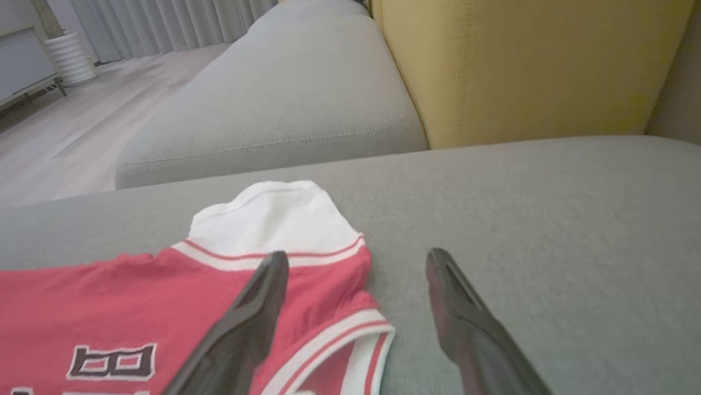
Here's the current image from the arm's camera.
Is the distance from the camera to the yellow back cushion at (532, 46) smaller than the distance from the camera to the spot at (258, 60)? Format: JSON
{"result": true}

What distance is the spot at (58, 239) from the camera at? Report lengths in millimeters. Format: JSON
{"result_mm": 340}

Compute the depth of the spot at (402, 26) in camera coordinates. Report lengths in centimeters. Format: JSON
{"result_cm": 81.5}

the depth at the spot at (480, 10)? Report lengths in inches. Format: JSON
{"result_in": 16.8}

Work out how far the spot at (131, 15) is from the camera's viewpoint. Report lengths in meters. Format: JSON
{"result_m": 3.422}

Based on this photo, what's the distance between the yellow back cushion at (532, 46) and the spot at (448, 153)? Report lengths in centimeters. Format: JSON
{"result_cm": 18.2}

